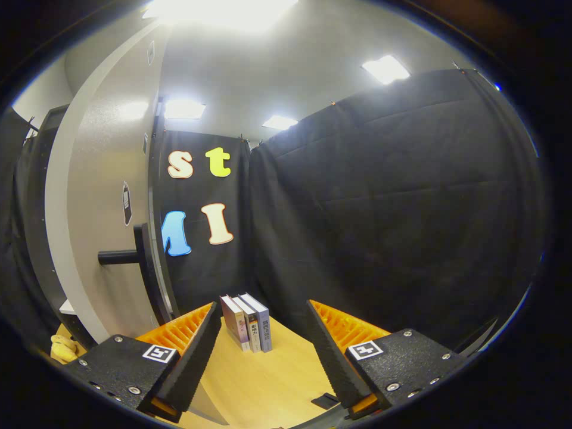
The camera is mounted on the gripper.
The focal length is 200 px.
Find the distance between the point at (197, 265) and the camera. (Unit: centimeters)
about 113.9 cm
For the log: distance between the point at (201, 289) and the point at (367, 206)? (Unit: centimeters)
about 113.2 cm
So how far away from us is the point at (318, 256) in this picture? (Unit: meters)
about 0.948 m
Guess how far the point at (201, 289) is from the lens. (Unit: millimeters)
about 1111 mm
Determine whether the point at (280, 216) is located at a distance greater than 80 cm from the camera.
yep
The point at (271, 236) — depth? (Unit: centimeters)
about 121.2 cm
